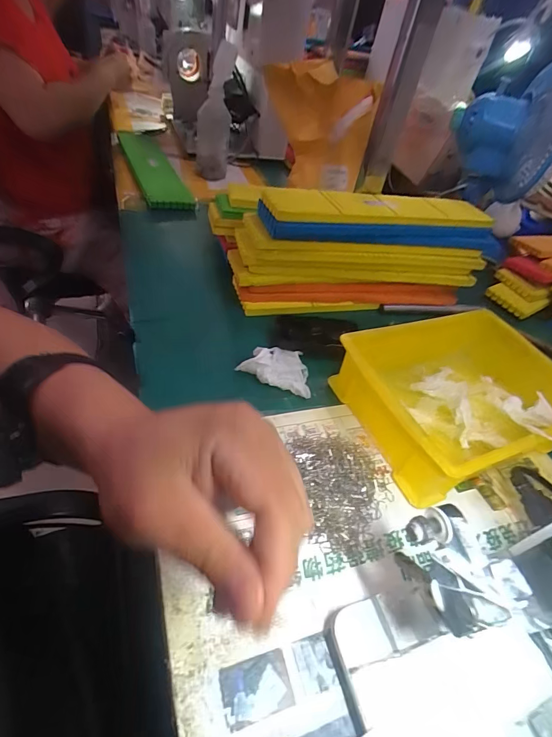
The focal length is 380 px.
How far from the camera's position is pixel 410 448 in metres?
0.337

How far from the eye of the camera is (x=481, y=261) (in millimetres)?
571

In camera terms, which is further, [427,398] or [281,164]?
[281,164]

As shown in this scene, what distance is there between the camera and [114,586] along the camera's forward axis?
14.30 inches

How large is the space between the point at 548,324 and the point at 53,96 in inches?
37.59

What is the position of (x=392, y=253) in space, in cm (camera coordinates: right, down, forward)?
(16.0, -15.7, 52.0)

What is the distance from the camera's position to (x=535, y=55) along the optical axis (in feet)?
2.883

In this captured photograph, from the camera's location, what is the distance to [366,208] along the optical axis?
1.595 ft

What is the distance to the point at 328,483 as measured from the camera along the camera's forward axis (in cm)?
34.9

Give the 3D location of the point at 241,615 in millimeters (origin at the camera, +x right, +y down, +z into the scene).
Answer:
(-13, 92, 141)

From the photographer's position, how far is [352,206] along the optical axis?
483mm

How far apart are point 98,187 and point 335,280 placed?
649mm

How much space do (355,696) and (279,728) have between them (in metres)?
0.051

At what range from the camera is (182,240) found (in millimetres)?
619

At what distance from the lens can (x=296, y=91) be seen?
1.984 feet

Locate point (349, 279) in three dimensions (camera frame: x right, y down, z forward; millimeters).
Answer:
(103, -125, 529)

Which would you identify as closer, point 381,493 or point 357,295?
point 381,493

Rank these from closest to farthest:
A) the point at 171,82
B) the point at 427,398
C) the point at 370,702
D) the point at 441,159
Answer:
the point at 370,702, the point at 427,398, the point at 441,159, the point at 171,82

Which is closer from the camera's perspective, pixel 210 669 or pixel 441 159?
pixel 210 669

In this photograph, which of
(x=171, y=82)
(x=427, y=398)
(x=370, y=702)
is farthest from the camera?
(x=171, y=82)

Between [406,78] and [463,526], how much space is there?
52.6 centimetres

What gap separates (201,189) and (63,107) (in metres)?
0.274

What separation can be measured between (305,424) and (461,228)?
1.219 ft
